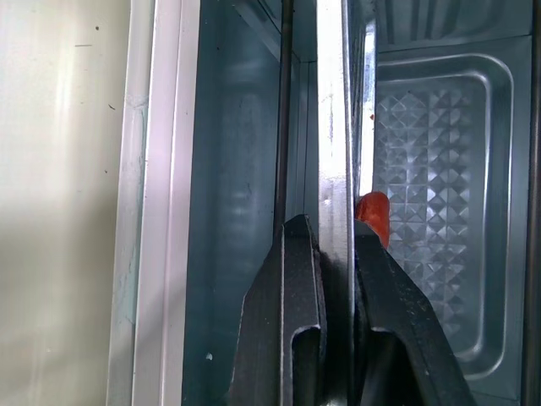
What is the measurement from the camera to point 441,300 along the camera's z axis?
0.273 m

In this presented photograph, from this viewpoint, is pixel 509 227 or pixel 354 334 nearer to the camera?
pixel 354 334

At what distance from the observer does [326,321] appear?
0.069 meters

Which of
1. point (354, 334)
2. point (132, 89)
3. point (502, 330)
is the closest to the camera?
point (354, 334)

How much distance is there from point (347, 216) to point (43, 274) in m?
0.110

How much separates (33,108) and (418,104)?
27.6 centimetres

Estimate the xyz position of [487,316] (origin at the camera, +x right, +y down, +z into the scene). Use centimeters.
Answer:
(17.4, 9.0, 26.0)

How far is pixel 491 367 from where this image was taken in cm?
25.1

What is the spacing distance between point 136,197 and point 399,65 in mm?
263

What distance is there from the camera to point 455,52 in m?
0.265

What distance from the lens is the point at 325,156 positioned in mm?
77

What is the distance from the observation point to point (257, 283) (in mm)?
68

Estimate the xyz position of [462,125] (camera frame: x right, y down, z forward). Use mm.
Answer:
(162, -63, 272)

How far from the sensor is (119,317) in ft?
0.347

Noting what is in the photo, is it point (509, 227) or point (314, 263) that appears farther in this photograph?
point (509, 227)

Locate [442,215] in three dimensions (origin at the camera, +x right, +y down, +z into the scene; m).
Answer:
(0.147, 0.011, 0.277)

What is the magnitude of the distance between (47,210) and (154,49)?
0.069m

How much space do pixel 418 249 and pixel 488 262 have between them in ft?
0.169

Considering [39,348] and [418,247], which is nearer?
[39,348]

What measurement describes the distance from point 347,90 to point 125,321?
0.094 meters

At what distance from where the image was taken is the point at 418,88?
0.284m

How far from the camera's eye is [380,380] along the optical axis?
0.199ft

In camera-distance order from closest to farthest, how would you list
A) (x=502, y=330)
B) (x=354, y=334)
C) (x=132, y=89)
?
(x=354, y=334) → (x=132, y=89) → (x=502, y=330)
